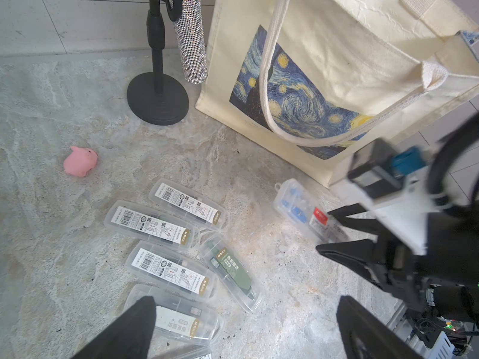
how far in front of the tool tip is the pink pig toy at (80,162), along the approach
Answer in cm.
21.9 centimeters
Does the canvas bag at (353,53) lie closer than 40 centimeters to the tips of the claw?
yep
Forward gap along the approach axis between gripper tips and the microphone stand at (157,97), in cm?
35.4 centimeters
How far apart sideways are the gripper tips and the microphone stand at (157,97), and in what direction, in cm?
17.3 centimeters left
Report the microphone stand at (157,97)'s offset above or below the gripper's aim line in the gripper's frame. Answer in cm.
6.0 centimeters up
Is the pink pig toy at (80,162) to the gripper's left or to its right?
left
